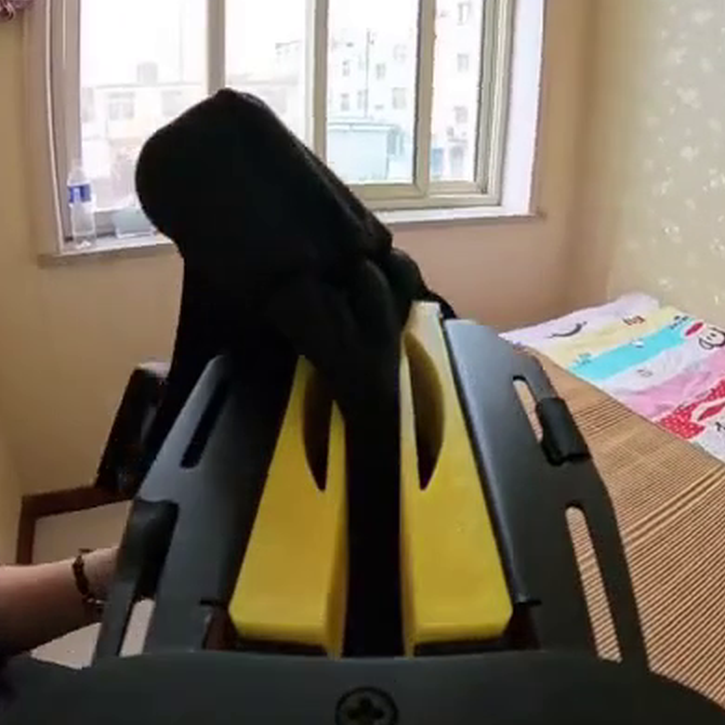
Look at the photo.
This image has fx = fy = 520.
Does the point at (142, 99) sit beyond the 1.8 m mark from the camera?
No
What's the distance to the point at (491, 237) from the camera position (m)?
2.03 m
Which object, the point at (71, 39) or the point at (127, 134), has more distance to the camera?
The point at (127, 134)
